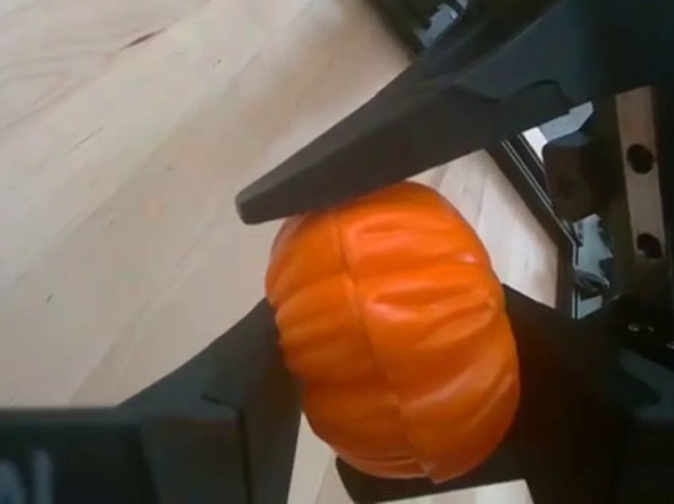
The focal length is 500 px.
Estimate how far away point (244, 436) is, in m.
0.063
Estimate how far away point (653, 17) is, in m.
0.085
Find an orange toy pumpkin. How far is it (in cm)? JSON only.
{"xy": [384, 288], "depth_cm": 8.0}
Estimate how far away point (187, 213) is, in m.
0.289
